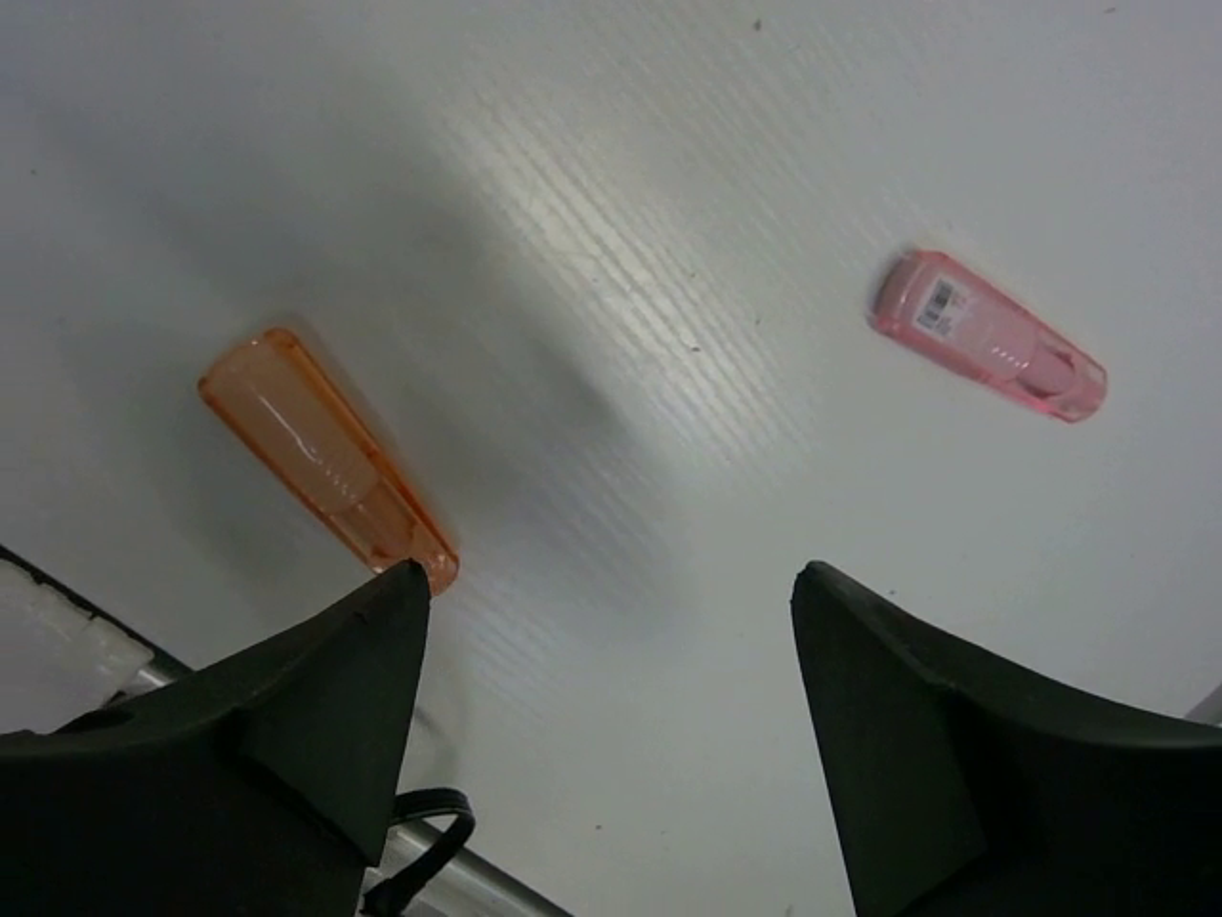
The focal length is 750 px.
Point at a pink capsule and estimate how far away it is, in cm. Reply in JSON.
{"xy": [988, 335], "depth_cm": 22.2}
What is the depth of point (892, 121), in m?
0.21
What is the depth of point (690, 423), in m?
0.22
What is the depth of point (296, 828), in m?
0.09
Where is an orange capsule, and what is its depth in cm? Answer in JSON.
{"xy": [325, 449], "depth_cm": 19.5}
